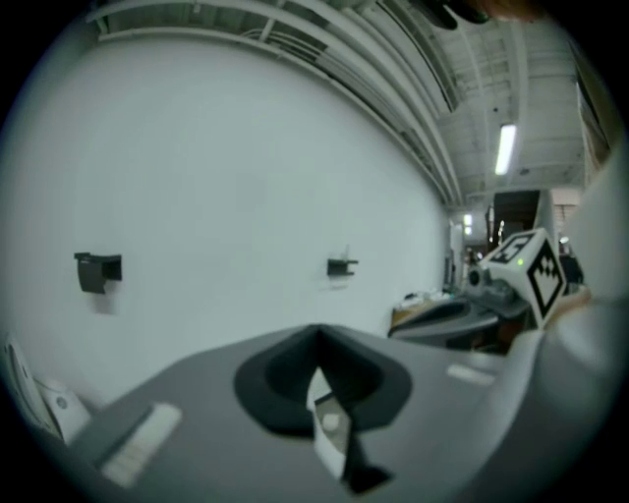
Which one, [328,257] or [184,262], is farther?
[328,257]

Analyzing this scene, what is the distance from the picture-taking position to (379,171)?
117.6 cm

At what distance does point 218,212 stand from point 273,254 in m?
0.298

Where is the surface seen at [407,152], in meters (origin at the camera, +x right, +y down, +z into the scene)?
(1.288, -1.417, 1.663)

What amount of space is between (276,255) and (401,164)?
1.815m

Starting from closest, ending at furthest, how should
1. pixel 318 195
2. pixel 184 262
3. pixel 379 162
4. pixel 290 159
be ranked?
pixel 184 262, pixel 290 159, pixel 318 195, pixel 379 162

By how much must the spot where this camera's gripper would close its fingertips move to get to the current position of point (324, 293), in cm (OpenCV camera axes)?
(4.3, 18.1, 73.1)

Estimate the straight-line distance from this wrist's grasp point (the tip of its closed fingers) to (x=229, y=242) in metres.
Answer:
0.581

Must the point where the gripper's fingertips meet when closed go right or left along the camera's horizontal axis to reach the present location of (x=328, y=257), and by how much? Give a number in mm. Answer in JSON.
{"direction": "right", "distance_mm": 66}

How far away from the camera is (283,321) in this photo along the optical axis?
69.6 cm

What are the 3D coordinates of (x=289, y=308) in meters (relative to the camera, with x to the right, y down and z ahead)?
(-0.134, 0.284, 0.715)

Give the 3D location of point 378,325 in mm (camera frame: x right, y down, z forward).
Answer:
(563, 654, 1195)

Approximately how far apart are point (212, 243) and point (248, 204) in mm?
218

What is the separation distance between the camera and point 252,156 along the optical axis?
583 mm

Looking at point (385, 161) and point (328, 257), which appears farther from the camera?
point (385, 161)

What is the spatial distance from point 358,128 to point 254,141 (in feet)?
3.127

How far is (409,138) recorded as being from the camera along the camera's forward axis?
4.761 feet

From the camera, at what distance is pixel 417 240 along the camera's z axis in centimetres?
168.1

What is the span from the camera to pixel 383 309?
4.033 feet

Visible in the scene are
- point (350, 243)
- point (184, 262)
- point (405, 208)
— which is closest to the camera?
point (184, 262)

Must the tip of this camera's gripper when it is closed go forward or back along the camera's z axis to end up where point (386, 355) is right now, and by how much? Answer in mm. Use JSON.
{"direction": "back", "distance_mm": 50}

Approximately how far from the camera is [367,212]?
3.450 ft

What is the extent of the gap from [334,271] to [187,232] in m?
0.737

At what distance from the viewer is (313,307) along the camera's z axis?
2.612 feet

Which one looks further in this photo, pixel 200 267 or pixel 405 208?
pixel 405 208

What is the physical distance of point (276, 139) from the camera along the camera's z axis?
641 mm

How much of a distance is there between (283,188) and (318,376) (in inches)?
46.38
